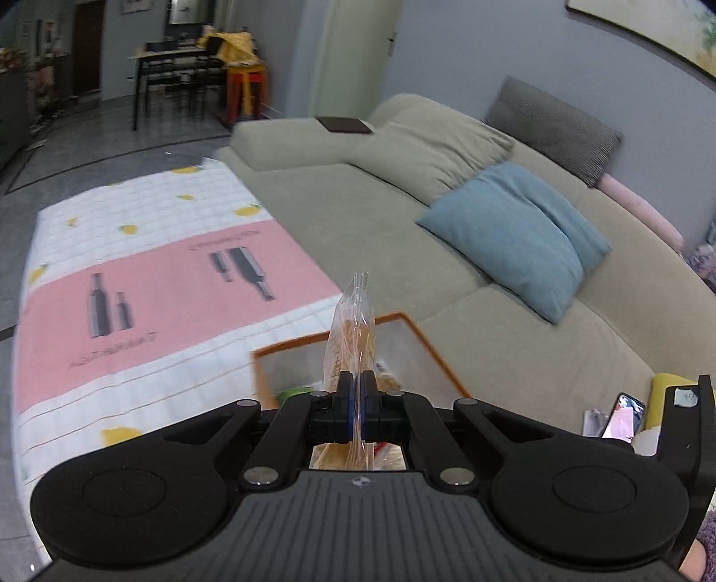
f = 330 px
what is distance of point x=564, y=264 to the camera
A: 1.47 m
B: 0.68 m
Answer: B
Less than 3.6 m between the lens and point x=135, y=144?
A: Yes
B: No
Answer: A
How far away from the viewer does point x=294, y=443 sit?
A: 0.04 m
B: 0.02 m
C: 0.07 m
Answer: C
For point x=414, y=515 and point x=295, y=329, which is farther from the camera?
A: point x=414, y=515
B: point x=295, y=329
Answer: B
distance from camera to point x=384, y=342?
A: 0.27 m
B: 0.48 m
C: 0.83 m
D: 1.46 m
Answer: B
is the camera less than 5 m away from point x=318, y=110
A: Yes
B: No
Answer: A
